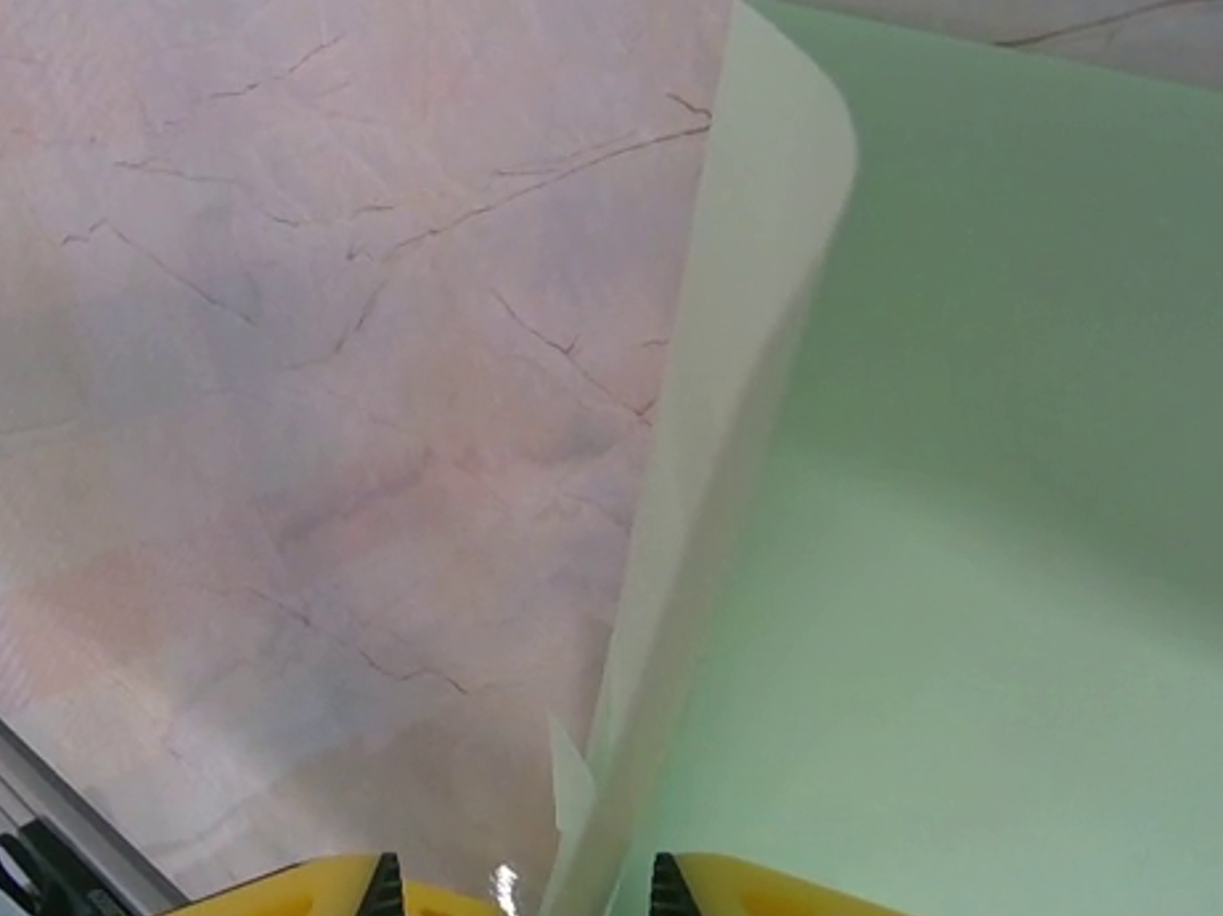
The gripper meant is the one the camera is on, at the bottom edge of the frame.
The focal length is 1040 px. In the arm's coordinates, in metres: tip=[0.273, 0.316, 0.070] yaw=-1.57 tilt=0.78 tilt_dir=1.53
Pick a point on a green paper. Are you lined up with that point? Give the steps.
Green paper: pixel (1031, 687)
Where the gripper would land, going straight down: (836, 661)
Offset right in the picture ≈ 0.022 m
Offset up in the picture ≈ 0.005 m, after correcting for the viewing angle (in raw pixels, the point is below the landing spot)
Picture right, in the arm's axes = (cos(yaw), sin(yaw)) = (cos(-1.57), sin(-1.57)) = (0.001, -1.000)
Picture up, in the arm's axes = (-sin(yaw), cos(yaw)) = (1.000, 0.001)
Move = offset right · picture right + offset up · picture up = 0.022 · (0.001, -1.000) + 0.005 · (1.000, 0.001) = (0.005, -0.022) m
Target = tip + move = (0.273, 0.316) + (0.005, -0.022) = (0.278, 0.294) m
Distance to move = √(0.005² + (-0.022)²) = 0.023 m
Lined up (within 0.02 m)? 0.023 ≥ 0.02, so no
